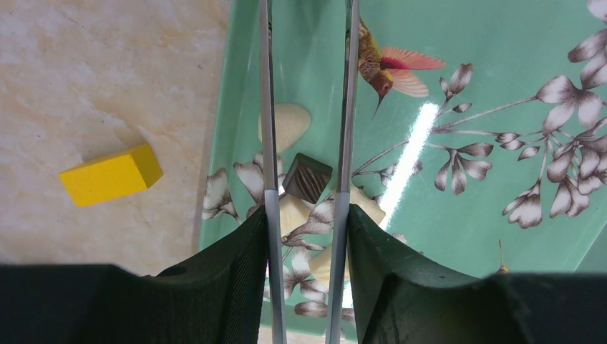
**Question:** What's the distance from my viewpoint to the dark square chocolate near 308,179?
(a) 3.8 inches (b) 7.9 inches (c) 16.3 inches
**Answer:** (b) 7.9 inches

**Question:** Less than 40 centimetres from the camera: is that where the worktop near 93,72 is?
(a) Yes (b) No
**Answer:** (a) Yes

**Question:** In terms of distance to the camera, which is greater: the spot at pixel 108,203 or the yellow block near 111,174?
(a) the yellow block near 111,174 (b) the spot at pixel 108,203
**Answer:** (b) the spot at pixel 108,203

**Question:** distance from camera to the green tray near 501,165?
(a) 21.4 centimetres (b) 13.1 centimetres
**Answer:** (a) 21.4 centimetres

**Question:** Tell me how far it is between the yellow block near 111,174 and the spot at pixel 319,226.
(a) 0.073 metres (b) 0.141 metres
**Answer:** (b) 0.141 metres

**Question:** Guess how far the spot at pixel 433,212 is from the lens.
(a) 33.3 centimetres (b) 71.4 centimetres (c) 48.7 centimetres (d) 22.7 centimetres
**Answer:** (d) 22.7 centimetres

